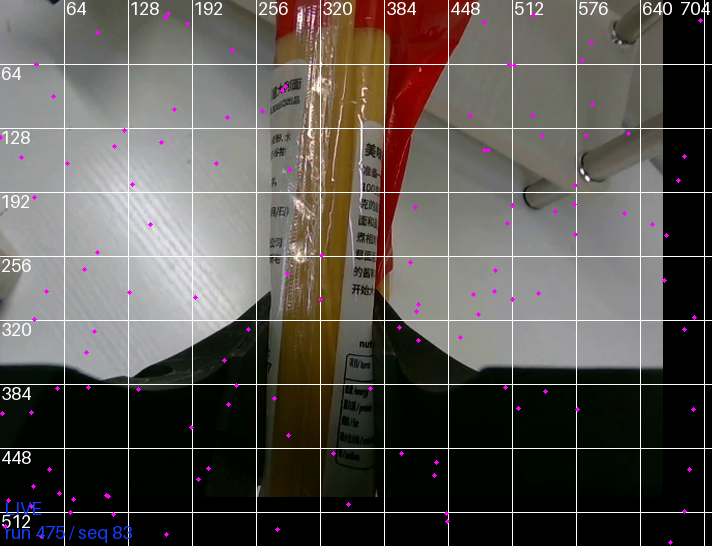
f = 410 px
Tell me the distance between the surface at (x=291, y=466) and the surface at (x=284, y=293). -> 4.4 cm
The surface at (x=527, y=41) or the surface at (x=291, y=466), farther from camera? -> the surface at (x=527, y=41)
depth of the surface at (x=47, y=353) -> 25.5 cm
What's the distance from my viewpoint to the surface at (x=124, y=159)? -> 29.8 cm
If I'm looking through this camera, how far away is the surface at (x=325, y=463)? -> 10.1 cm
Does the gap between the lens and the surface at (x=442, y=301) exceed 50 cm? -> no
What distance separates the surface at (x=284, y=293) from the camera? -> 10.9 cm
